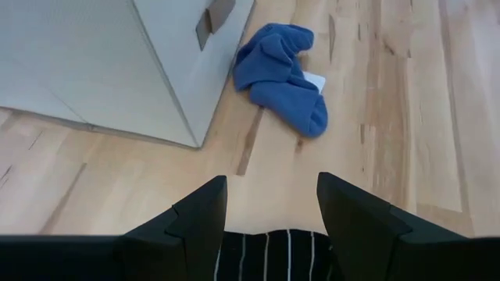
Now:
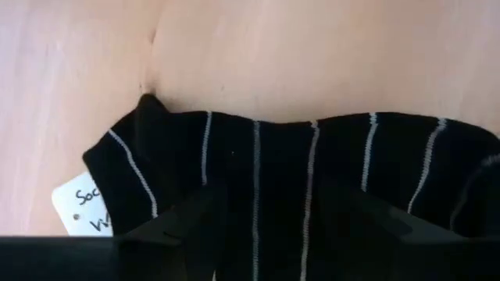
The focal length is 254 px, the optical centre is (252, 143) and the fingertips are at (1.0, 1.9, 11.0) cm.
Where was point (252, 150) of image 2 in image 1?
[242, 247]
